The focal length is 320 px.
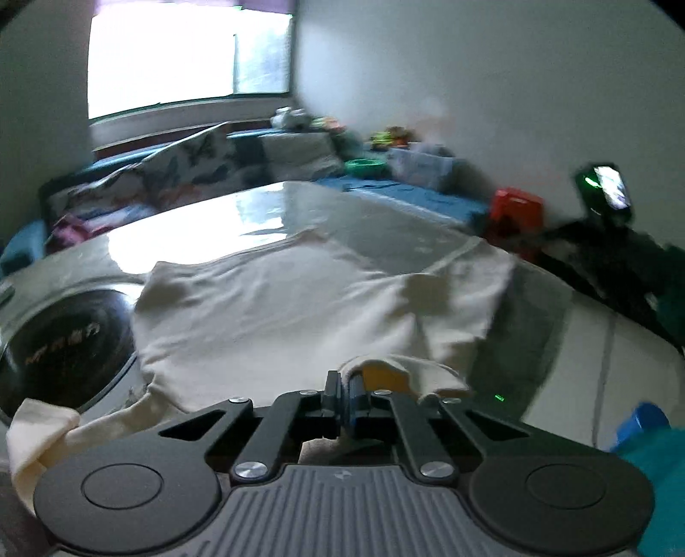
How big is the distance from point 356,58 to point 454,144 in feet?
3.503

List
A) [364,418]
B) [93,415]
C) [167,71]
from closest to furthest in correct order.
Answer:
[364,418], [93,415], [167,71]

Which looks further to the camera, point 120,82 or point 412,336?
point 120,82

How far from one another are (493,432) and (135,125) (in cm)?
265.7

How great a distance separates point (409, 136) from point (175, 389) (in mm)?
2168

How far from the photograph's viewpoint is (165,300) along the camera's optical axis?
0.857ft

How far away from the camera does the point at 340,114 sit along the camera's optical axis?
7.614ft

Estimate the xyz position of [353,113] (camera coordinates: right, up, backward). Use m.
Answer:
(0.065, 1.519, -2.239)

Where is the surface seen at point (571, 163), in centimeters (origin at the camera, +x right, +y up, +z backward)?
(133.8, 81.7, -138.1)

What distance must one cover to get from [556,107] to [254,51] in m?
2.576

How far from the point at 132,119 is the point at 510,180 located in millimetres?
2708

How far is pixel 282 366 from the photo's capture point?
215mm

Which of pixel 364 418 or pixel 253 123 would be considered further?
pixel 253 123

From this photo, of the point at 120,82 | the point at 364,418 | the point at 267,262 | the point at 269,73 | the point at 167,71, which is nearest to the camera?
the point at 364,418

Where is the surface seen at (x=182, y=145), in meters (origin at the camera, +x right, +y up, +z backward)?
(-0.874, 0.835, -1.385)

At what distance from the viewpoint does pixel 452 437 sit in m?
0.078

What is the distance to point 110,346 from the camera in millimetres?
221

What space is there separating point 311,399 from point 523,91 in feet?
6.876

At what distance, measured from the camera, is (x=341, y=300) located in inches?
10.85

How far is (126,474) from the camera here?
50 millimetres

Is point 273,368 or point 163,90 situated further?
point 163,90

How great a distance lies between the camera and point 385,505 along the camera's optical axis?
2.06 inches

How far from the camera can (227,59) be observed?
206.0cm
